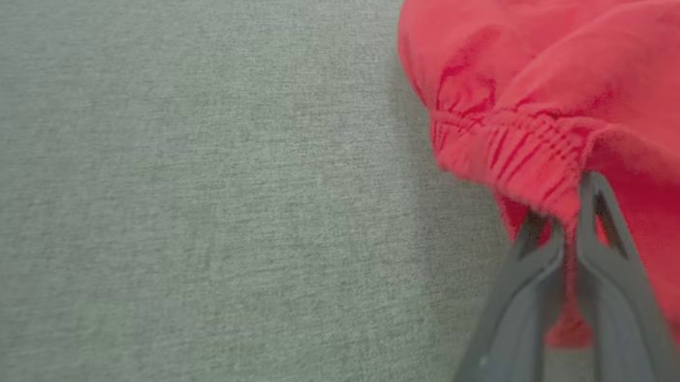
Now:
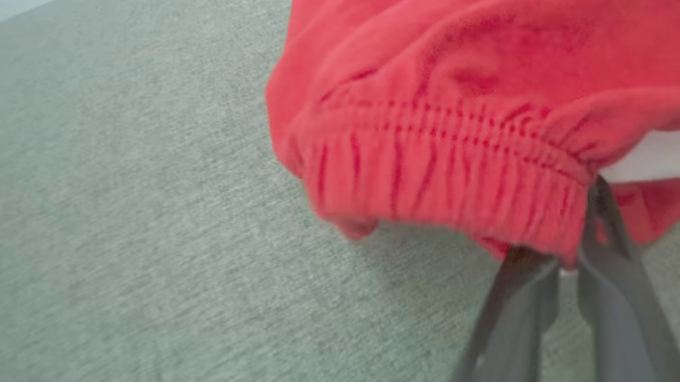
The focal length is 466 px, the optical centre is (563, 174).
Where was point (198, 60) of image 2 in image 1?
[308, 30]
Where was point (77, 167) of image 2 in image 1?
[184, 75]
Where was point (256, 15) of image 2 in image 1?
[365, 13]
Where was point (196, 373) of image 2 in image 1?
[238, 270]
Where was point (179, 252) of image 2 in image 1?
[252, 174]
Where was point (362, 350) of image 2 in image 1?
[373, 300]
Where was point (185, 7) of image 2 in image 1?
out of view
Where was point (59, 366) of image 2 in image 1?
[125, 224]
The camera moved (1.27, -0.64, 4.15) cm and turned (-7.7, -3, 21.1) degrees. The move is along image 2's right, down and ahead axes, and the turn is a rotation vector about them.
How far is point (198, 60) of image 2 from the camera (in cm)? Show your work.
In image 1: (308, 30)
Lens distortion: too large to triangulate
Depth by eye ≈ 19.2 cm
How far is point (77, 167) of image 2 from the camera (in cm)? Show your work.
In image 1: (184, 75)
Lens distortion: too large to triangulate
Depth by eye ≈ 16.1 cm
